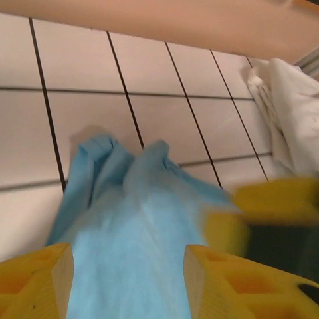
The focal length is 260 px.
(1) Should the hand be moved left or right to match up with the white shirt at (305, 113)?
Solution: right
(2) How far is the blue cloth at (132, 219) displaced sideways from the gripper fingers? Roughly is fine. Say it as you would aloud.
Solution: five millimetres right
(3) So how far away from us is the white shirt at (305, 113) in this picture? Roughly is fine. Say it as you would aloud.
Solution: three hundred ninety-three millimetres
